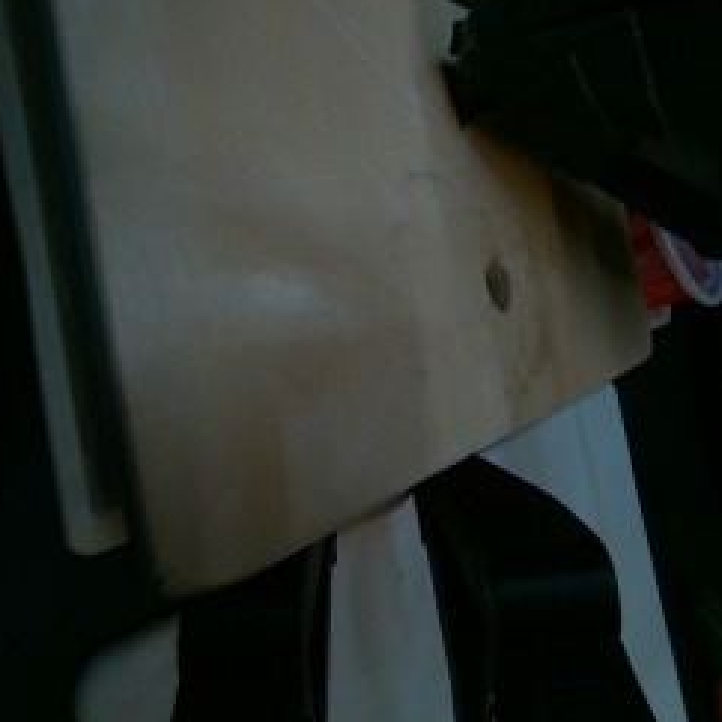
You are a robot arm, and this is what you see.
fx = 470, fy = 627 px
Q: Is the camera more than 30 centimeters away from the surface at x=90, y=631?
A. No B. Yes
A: A
